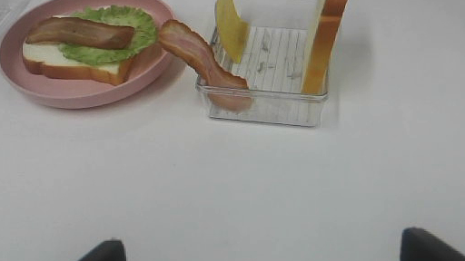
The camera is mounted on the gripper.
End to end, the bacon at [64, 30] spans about 12.1 cm.
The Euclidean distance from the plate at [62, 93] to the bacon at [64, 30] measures 8.2 cm.
